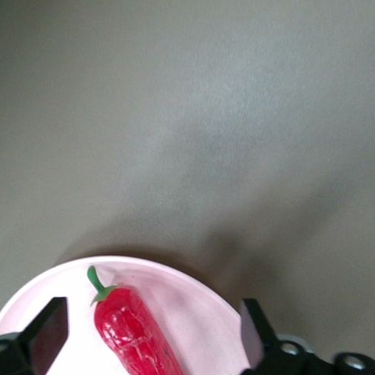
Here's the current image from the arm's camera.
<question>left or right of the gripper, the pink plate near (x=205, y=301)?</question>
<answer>right</answer>
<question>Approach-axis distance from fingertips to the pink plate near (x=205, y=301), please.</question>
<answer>0.9 inches</answer>
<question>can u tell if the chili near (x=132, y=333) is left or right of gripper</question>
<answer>left</answer>
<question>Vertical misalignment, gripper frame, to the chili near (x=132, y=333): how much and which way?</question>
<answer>down 1.0 inches</answer>
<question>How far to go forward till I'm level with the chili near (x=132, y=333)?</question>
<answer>0.6 inches</answer>
